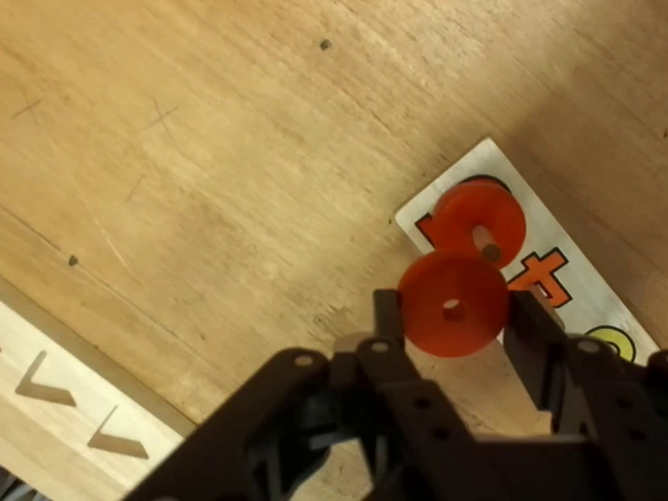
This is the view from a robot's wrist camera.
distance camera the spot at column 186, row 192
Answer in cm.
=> about 25.1 centimetres
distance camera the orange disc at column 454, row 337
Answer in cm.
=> about 16.6 centimetres
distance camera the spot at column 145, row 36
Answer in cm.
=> about 23.4 centimetres
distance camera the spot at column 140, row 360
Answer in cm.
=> about 28.4 centimetres
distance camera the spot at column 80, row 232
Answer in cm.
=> about 26.7 centimetres
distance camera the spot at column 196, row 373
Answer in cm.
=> about 28.0 centimetres
